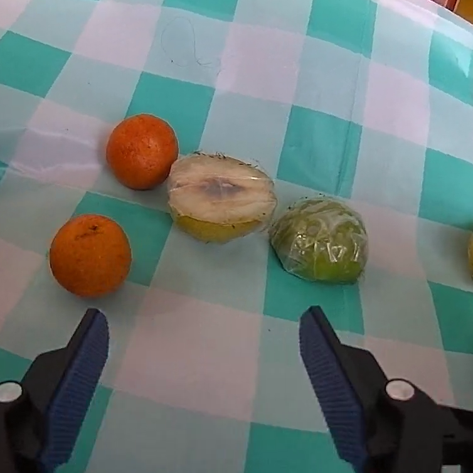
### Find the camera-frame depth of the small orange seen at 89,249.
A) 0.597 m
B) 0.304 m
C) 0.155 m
C

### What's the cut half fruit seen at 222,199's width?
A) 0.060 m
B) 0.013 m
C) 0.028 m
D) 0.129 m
A

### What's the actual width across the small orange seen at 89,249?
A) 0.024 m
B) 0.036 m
B

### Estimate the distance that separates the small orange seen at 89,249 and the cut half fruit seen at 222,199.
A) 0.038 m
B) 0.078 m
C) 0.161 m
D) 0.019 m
B

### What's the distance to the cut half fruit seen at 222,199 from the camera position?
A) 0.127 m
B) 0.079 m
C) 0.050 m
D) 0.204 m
D

